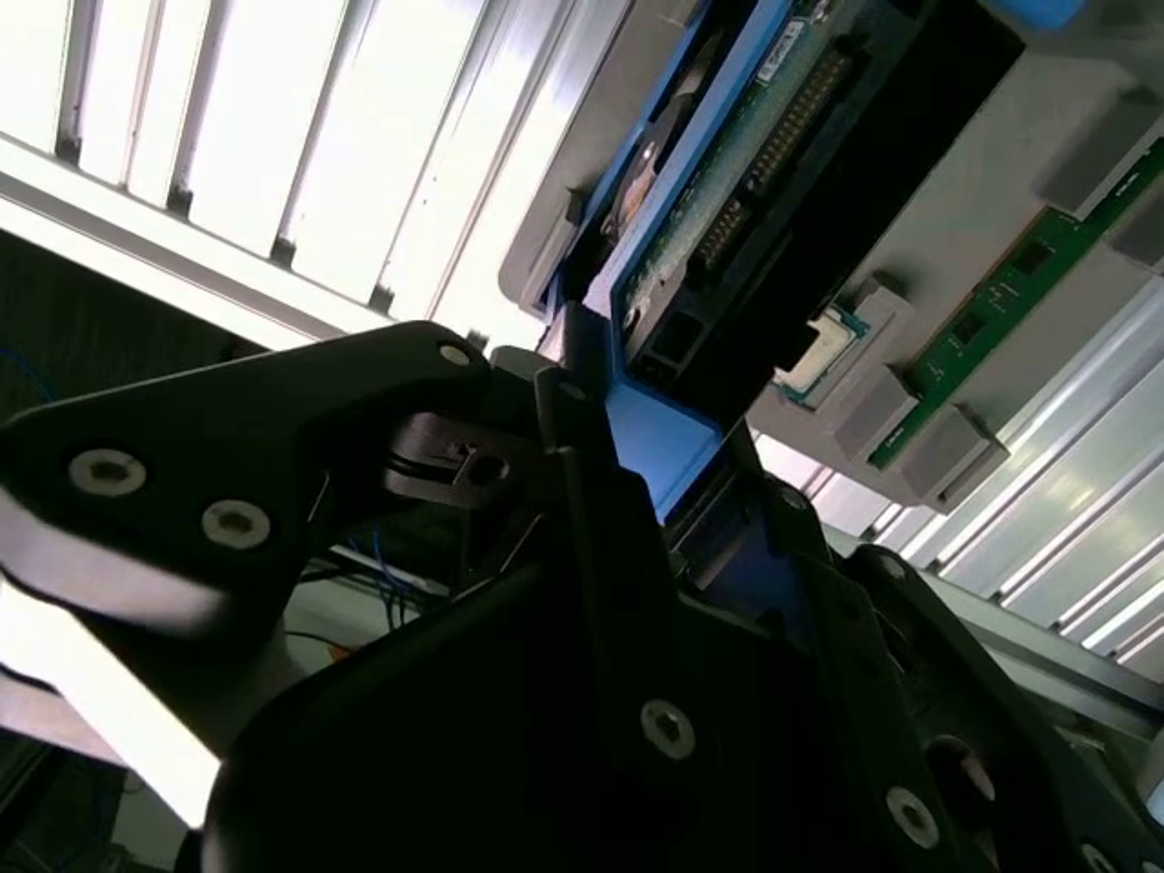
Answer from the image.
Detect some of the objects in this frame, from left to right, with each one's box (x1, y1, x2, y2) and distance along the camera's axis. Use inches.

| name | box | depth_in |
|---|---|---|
| green circuit board | [626, 18, 831, 313] | 4.8 |
| green circuit board | [869, 140, 1164, 469] | 9.3 |

